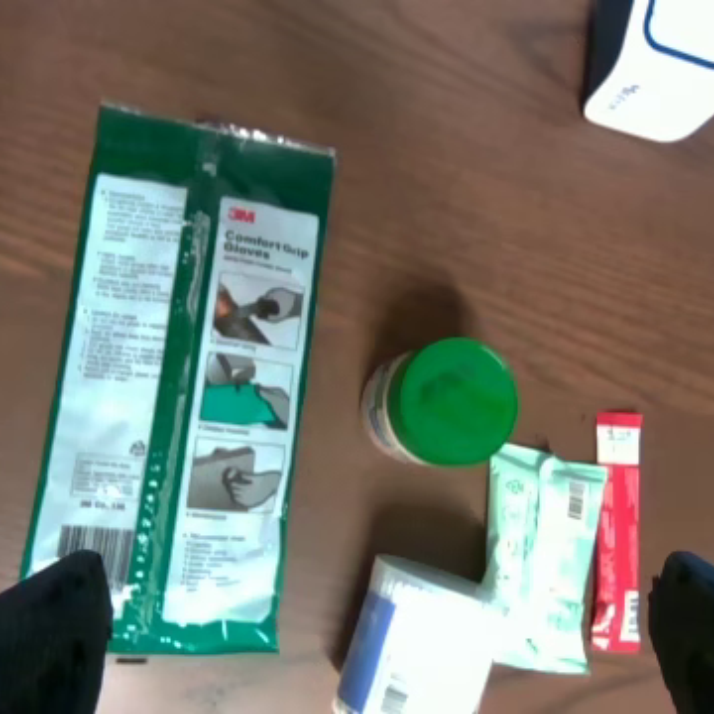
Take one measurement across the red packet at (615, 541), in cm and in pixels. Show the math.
True size ≈ 15.7 cm
Endpoints: (615, 651), (617, 413)
Apparent size = √((617 − 615)² + (651 − 413)²) = 238 px
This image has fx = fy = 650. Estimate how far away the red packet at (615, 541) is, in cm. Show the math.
Distance = focal length × true size / apparent size = 650 × 15.7 / 238 = 42.9 cm
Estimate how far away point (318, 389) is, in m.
0.396
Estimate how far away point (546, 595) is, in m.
0.395
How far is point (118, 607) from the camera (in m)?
0.336
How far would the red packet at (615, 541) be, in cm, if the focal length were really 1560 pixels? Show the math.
Distance = focal length × true size / apparent size = 1560 × 15.7 / 238 = 102.9 cm
